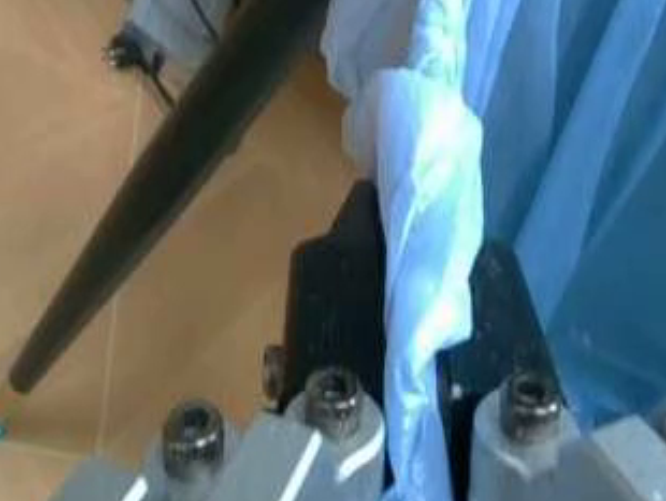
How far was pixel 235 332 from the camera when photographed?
984 millimetres

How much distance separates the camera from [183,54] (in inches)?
40.38

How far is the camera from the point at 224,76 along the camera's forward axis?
0.452m

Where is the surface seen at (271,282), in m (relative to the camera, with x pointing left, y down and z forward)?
(0.090, 0.035, 1.041)

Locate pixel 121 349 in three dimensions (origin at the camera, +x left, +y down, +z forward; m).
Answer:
(0.266, 0.093, 0.880)

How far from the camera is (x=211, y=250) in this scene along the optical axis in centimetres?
100.1

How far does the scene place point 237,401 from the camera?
949 millimetres

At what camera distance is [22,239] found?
848 millimetres

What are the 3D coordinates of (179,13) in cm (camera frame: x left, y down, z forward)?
(23.0, -26.8, 103.9)

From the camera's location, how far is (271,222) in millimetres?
1078

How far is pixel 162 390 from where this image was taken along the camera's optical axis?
0.894 meters

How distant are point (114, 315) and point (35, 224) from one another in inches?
5.06

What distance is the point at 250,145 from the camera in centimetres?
110.1
